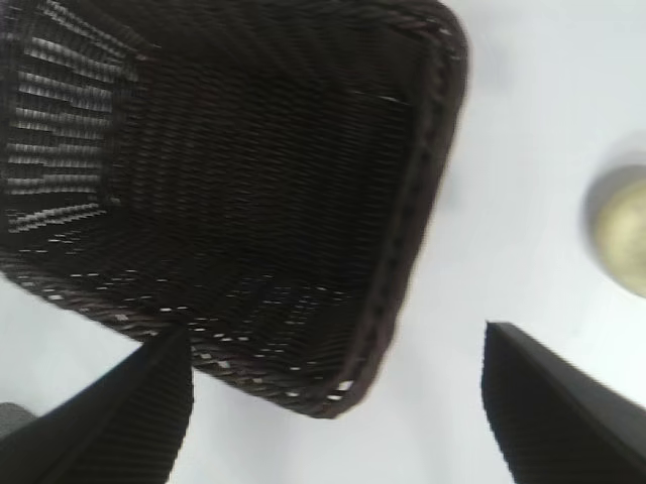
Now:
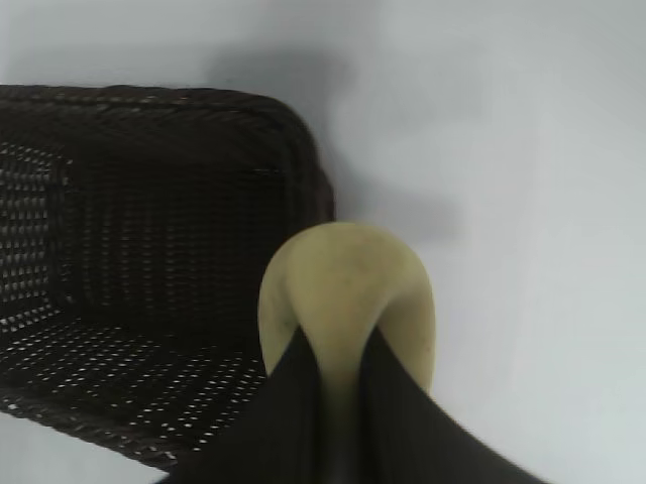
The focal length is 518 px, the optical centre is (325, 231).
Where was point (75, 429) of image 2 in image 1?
[123, 327]
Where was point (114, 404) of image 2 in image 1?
[167, 308]
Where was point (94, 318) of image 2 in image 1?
[144, 222]
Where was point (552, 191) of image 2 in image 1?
out of view
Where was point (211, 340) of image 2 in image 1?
[263, 266]
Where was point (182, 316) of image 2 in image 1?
[235, 236]
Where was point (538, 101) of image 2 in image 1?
out of view
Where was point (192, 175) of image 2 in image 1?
[269, 92]
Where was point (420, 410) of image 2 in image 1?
on the gripper
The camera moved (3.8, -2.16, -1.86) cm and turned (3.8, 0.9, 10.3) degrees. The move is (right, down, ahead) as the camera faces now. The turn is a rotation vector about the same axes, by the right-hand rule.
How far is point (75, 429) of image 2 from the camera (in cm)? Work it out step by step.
Match in image 1: (123, 327)
Lens distortion: small
Corrected for the turn = (123, 327) rotated by (-3.8, -0.9, -10.3) degrees = (134, 400)
Disparity in x = 134 − 75 = 59 px
Pixels from centre = 134 − 325 = -191 px
Depth = (focal length × move right − pixels from centre × move ahead) / disparity = (518 × 3.8 − (-191) × (-1.86)) / 59 = (1968.4 − 355.26) / 59 = 1613.14 / 59 = 27.3 cm
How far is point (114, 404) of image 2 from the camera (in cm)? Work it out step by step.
Match in image 1: (167, 308)
Lens distortion: small
Corrected for the turn = (167, 308) rotated by (-3.8, -0.9, -10.3) degrees = (176, 372)
Disparity in x = 176 − 114 = 62 px
Pixels from centre = 176 − 325 = -149 px
Depth = (focal length × move right − pixels from centre × move ahead) / disparity = (518 × 3.8 − (-149) × (-1.86)) / 62 = (1968.4 − 277.14) / 62 = 1691.26 / 62 = 27.3 cm
